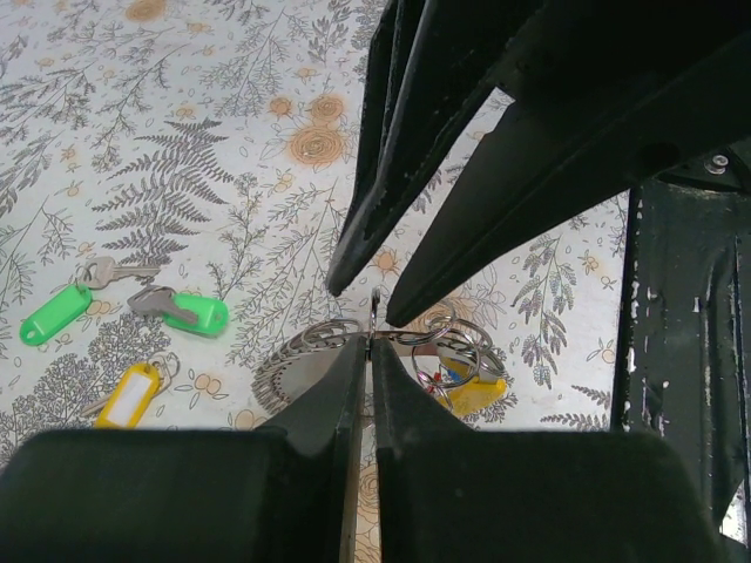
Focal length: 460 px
Operator: In a top-to-bottom list of what's in the photo, would the bare metal key at (102, 270) be placed ahead of the yellow tag at (136, 387)?
a. yes
b. no
Robot: a. yes
Operator: To set a sponge in the opposite half of the image from the yellow tag at (136, 387), should the robot put it in the left or right half?
a. left
b. right
Robot: b. right
Operator: Swiping the green tag at (72, 302) away from the gripper: right or left, from the camera's view?
a. right
b. left
Robot: b. left
Operator: For someone standing in front of the camera and facing it, is the green tag at (72, 302) to their left or right?
a. left
b. right
Robot: b. right
